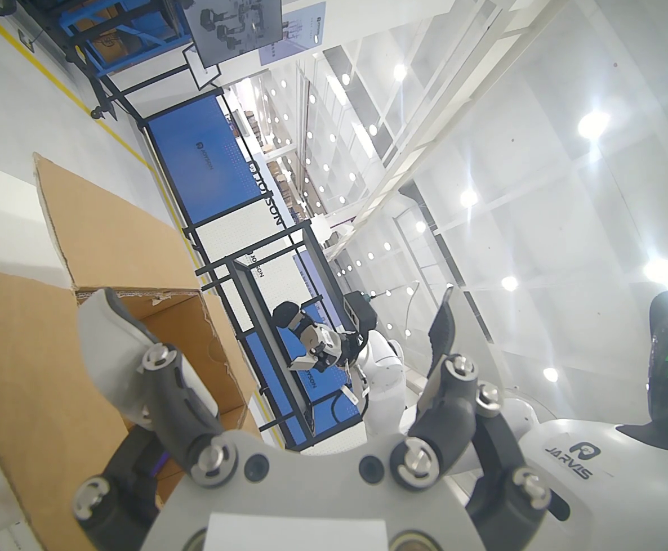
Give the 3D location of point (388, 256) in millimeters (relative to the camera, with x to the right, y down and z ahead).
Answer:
(1377, -466, 6906)

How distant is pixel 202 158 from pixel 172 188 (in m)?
0.515

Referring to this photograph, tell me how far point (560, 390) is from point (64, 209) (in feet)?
21.903

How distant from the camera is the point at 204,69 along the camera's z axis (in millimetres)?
2513

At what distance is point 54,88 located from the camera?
5.154ft

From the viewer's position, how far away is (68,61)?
5.847 ft

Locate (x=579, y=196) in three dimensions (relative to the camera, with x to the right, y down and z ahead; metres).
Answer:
(3.342, -1.071, 3.680)

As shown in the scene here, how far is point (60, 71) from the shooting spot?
1715mm

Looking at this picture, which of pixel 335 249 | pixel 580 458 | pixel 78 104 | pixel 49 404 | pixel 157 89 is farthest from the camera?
pixel 335 249

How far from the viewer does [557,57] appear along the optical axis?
10.568ft

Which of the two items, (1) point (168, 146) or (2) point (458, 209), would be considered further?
(2) point (458, 209)

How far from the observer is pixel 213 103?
3239 millimetres

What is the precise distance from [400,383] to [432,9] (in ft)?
15.855

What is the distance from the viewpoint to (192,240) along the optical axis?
317.2cm

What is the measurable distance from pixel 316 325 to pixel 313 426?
79.6cm

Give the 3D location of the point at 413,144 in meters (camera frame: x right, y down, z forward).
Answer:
(1.402, -2.309, 4.804)

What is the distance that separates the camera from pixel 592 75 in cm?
303.3

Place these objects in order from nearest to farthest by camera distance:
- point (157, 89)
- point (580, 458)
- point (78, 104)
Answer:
point (580, 458), point (78, 104), point (157, 89)

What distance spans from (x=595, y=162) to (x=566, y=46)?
1.448 metres

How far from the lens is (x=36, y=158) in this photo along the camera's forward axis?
0.190 m

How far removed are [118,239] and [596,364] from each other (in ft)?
19.990

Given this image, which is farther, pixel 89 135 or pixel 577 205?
pixel 577 205

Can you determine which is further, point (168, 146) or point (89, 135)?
point (168, 146)
